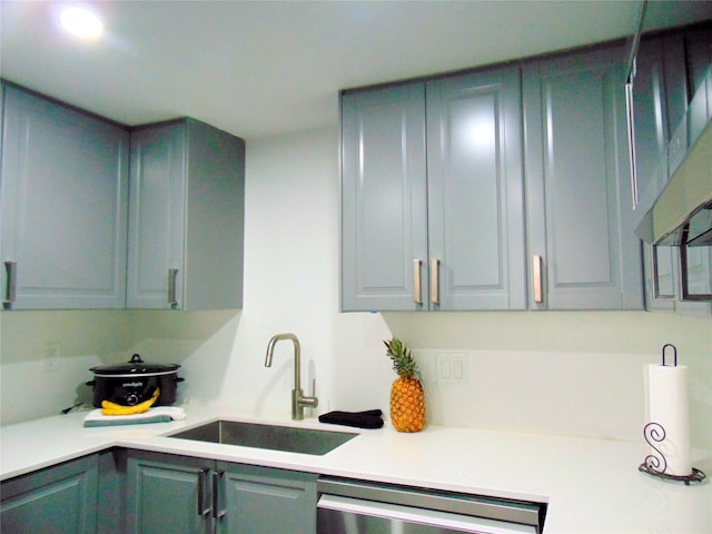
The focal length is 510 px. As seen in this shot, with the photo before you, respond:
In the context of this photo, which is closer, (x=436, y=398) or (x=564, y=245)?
(x=564, y=245)

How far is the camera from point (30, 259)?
2.09 m

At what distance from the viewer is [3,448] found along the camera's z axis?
1881 mm

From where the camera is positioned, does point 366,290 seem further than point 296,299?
No

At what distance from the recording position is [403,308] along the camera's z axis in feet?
6.50

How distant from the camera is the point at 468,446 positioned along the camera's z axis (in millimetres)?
1872

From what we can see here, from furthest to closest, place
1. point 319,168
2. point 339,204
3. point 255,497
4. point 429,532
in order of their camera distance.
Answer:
point 319,168 → point 339,204 → point 255,497 → point 429,532

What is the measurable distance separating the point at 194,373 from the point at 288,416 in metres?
0.65

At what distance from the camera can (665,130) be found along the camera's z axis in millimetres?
1210

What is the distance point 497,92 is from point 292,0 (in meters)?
0.83

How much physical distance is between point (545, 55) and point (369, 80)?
66 centimetres

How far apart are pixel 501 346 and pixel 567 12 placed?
4.02 feet

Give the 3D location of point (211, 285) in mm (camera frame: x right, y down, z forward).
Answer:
(-696, 89, 2484)

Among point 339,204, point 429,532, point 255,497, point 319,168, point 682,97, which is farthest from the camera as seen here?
point 319,168

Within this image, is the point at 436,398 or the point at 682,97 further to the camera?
the point at 436,398

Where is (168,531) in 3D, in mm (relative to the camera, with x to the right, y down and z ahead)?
(-702, 990, 1926)

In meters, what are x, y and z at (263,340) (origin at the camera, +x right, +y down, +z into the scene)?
(-0.47, 0.37, 2.60)

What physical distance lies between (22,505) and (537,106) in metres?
2.20

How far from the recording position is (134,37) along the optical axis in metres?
1.70

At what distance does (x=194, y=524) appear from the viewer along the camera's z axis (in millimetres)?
1872

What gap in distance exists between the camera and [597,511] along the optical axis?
1.29m

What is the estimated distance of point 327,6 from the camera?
153 cm

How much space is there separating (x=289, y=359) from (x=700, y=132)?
223cm
